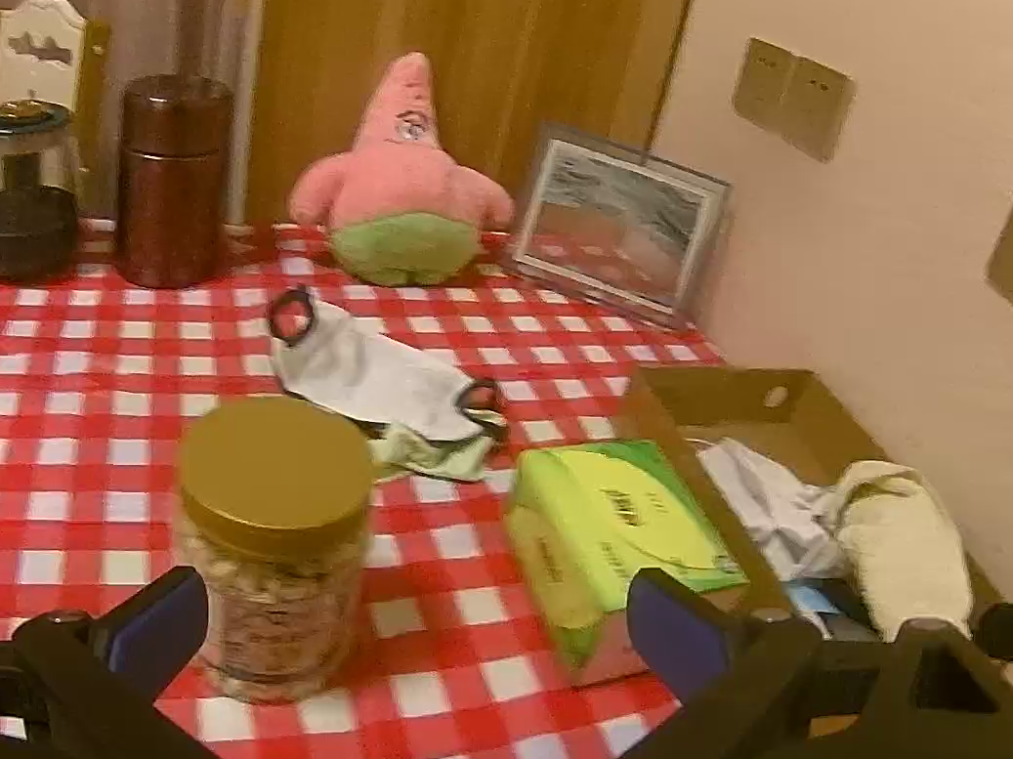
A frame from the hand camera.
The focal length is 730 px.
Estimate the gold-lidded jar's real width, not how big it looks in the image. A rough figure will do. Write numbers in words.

Nine centimetres.

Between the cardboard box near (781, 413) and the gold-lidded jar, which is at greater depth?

The cardboard box.

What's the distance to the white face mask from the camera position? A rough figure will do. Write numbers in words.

Fifty-eight centimetres.

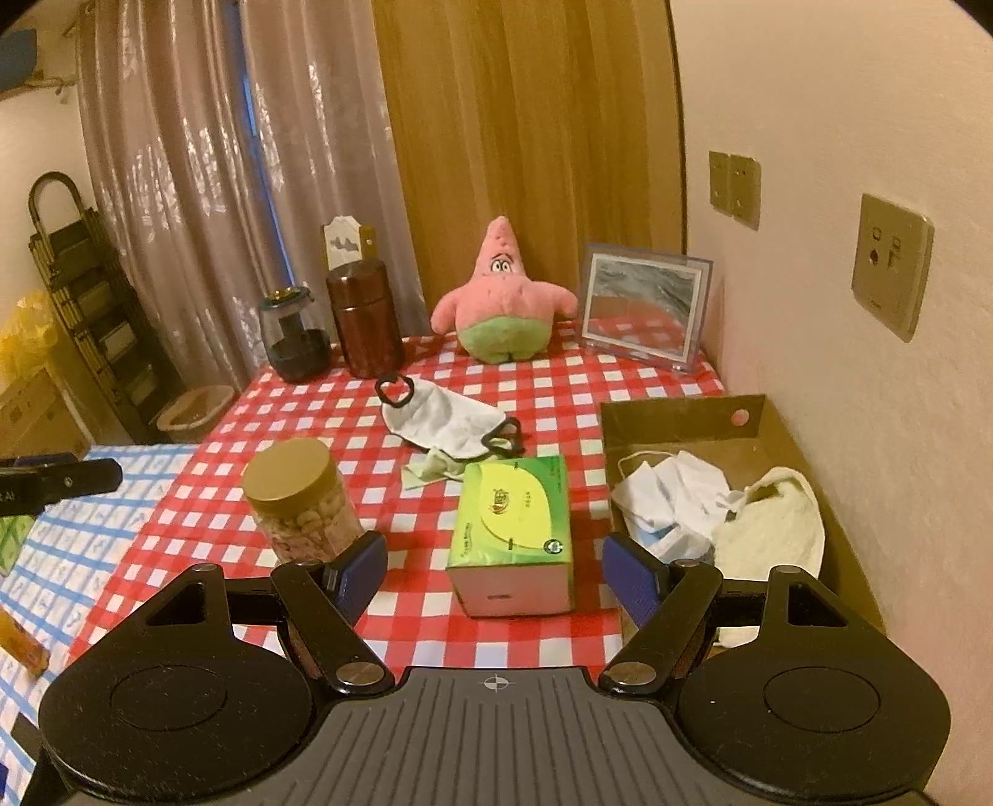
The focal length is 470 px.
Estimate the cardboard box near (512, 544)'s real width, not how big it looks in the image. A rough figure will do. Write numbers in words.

Ten centimetres.

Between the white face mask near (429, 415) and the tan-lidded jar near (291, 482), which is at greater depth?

The white face mask.

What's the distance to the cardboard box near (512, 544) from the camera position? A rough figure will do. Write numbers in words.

Thirty-six centimetres.

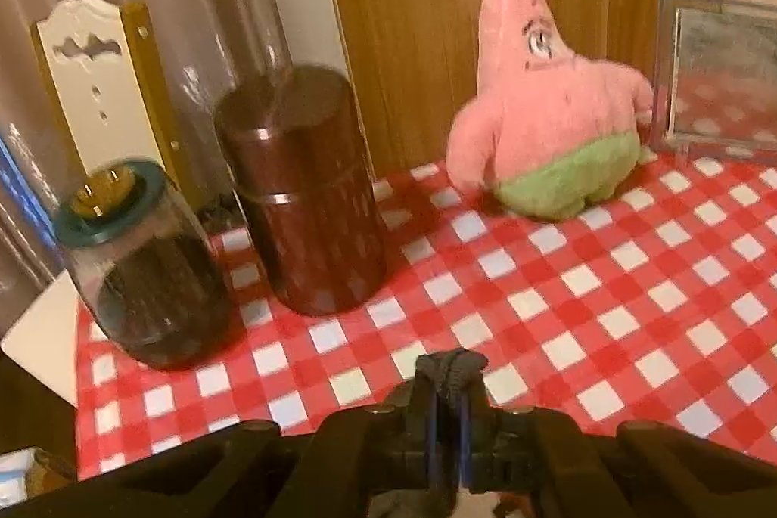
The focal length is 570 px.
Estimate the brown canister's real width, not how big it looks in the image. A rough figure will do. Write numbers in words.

Ten centimetres.

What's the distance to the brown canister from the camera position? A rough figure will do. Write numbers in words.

Thirty-eight centimetres.

